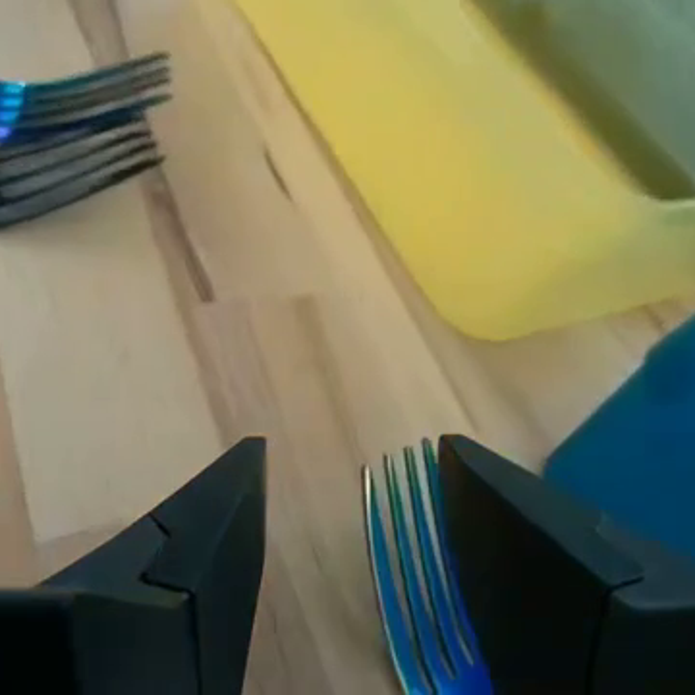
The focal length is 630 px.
Image up/down needed from the tool axis for the blue-handled fork located at column 406, row 560 = down
the blue-handled fork located at column 406, row 560 left/right of gripper = right
lens-to-blue-handled fork located at column 406, row 560 distance (centimetres) = 13.4
